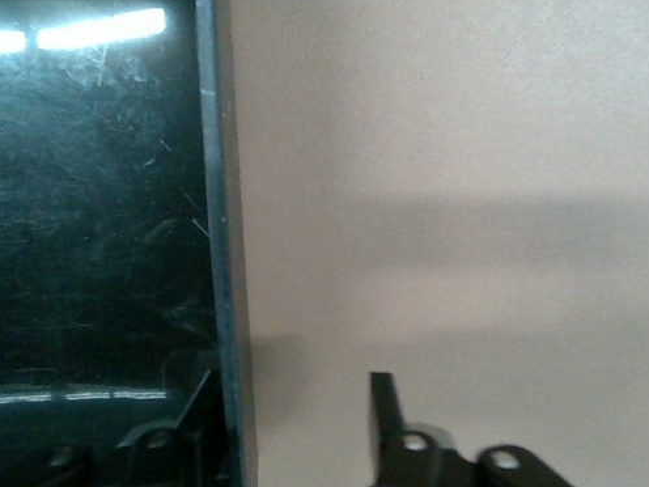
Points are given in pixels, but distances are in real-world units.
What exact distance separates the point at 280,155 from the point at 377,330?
0.086m

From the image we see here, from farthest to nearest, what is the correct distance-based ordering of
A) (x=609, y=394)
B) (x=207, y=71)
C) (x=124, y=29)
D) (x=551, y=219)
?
1. (x=609, y=394)
2. (x=551, y=219)
3. (x=124, y=29)
4. (x=207, y=71)

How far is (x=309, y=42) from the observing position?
193 millimetres

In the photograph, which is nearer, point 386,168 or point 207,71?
point 207,71

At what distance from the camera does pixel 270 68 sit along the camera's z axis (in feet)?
0.639

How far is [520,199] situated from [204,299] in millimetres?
139

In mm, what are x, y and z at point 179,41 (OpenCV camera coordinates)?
(-55, -77, 191)

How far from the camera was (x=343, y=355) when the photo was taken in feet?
0.734

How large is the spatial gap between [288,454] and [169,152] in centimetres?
14.3

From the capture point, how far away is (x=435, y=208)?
0.211 meters

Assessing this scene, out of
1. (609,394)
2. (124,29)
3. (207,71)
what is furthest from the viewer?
(609,394)

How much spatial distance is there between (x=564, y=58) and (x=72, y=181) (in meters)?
0.204

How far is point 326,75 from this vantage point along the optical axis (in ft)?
0.644

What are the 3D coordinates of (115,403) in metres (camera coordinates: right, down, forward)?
(-0.092, 0.071, 0.229)

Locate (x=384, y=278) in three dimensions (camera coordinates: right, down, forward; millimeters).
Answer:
(25, 15, 216)

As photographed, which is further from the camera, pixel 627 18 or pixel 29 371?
pixel 29 371

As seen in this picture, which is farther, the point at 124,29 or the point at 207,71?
the point at 124,29

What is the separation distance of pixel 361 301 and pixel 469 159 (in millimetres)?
75

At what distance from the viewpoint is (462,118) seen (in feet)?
0.665

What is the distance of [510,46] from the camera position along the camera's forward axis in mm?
197

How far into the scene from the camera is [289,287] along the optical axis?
0.707 ft

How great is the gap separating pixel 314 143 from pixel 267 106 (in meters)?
0.023

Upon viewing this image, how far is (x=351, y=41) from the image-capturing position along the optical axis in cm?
19.4
